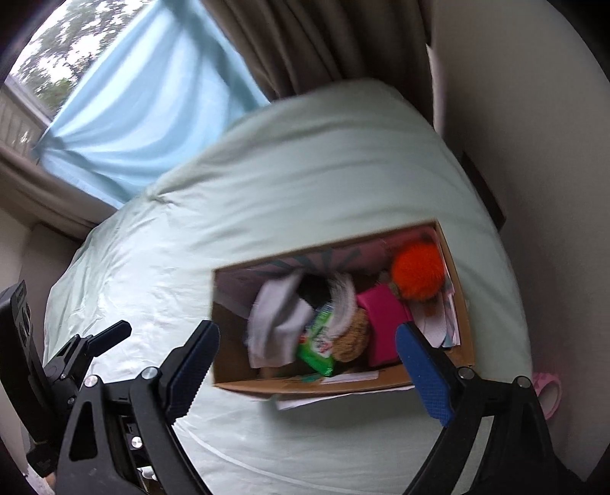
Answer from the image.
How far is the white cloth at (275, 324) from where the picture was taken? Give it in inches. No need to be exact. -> The white cloth at (275, 324) sits about 11 inches away.
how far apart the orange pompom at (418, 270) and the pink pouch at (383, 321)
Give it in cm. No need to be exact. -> Close to 8 centimetres.
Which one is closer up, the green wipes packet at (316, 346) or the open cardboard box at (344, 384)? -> The nearer one is the open cardboard box.
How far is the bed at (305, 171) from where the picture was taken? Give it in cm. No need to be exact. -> The depth is 47 centimetres.
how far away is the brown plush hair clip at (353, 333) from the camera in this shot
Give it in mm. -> Looks like 249 millimetres.
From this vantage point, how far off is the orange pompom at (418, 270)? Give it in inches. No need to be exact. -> Looks like 10 inches.
